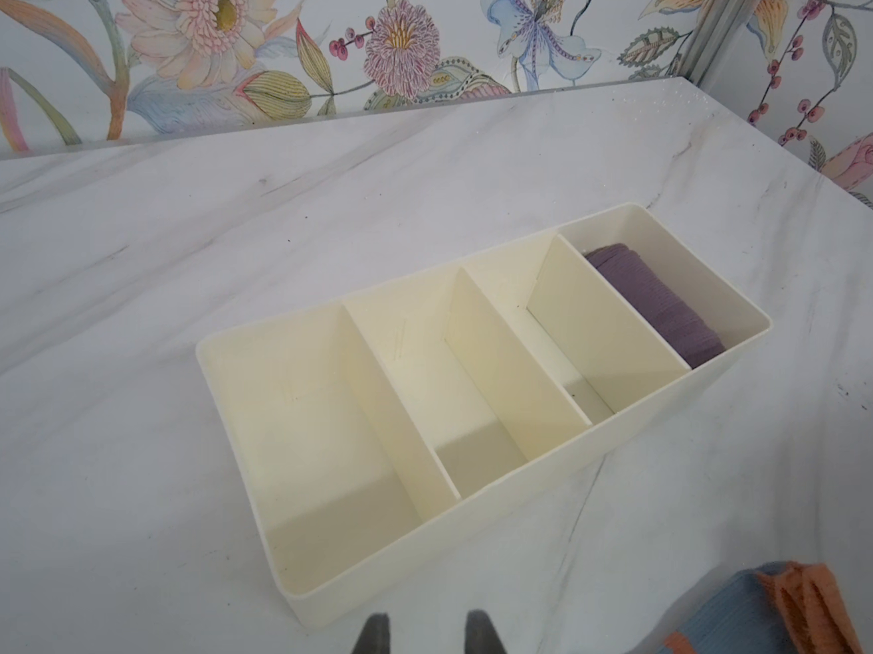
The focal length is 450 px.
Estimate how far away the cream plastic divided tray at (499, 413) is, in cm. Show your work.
True size ~ 30.7 cm
Edge pixels: (246, 487), (760, 309)
Apparent size = sqrt((760 - 246)**2 + (487 - 309)**2) = 544 px
Distance from the camera = focal length * true size / apparent size = 450 * 30.7 / 544 = 25.4 cm
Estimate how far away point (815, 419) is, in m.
0.315
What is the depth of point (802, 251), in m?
0.428
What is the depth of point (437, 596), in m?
0.220
